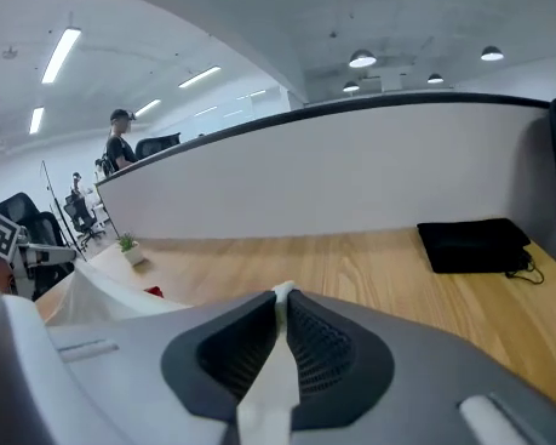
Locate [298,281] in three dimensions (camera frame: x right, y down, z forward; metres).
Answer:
(0.031, 0.092, 0.277)

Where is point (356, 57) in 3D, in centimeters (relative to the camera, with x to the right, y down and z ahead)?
(140.6, -291.8, 235.4)

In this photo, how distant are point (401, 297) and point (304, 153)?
10.64 inches

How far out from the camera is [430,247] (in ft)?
0.768

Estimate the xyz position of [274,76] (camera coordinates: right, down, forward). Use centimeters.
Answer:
(-8.7, -269.6, 280.6)

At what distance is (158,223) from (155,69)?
540.1cm

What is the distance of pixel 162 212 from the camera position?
49.1cm

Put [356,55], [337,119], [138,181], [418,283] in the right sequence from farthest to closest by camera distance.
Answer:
[356,55]
[138,181]
[337,119]
[418,283]

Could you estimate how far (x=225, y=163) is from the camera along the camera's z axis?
0.362 metres

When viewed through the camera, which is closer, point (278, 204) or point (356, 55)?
point (278, 204)

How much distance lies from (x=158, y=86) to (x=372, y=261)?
658.2cm

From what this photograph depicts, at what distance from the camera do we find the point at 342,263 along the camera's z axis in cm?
28.8

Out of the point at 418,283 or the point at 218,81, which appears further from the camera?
the point at 218,81

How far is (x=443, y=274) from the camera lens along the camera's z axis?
201 millimetres

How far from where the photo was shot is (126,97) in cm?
382.4

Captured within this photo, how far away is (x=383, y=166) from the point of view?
0.926 ft

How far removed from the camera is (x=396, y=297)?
20.2 centimetres

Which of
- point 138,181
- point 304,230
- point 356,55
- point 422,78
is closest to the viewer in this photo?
point 304,230

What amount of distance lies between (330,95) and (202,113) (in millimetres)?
3993

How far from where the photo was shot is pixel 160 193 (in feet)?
1.503

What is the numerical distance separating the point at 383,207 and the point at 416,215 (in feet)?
0.230

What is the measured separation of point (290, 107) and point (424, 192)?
4795mm

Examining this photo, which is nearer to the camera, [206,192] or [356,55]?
[206,192]
